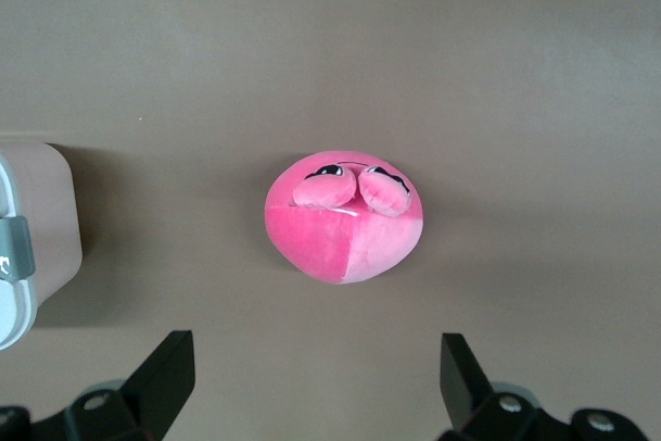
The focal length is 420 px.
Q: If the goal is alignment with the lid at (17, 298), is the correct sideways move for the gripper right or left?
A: Left
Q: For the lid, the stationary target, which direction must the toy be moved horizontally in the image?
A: Left
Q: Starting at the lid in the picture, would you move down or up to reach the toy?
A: Up
